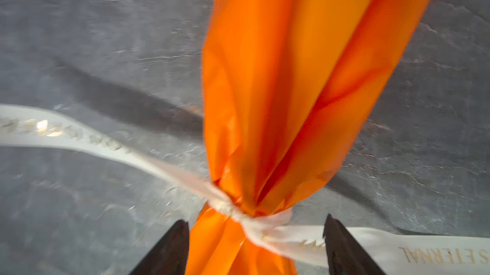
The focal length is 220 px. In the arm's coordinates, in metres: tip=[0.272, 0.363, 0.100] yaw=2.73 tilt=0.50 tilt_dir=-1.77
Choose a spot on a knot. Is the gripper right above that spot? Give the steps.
Knot: pixel (242, 217)
Going straight down, the gripper lands at: (259, 205)
Error right in the picture ≈ -0.011 m
Error up in the picture ≈ -0.008 m
Picture right, in the arm's axes = (cos(yaw), sin(yaw)) = (cos(2.73), sin(2.73)) = (-0.916, 0.400)
Picture up, in the arm's axes = (-sin(yaw), cos(yaw)) = (-0.400, -0.916)
Move = error right × picture right + error up × picture up = -0.011 × (-0.916, 0.400) + (-0.008) × (-0.400, -0.916) = (0.013, 0.003) m
New position = tip + move = (0.272, 0.363) + (0.013, 0.003) = (0.285, 0.366) m
Distance to move = √(0.013² + 0.003²) = 0.013 m
Lined up (within 0.02 m)? 0.013 < 0.02, so yes
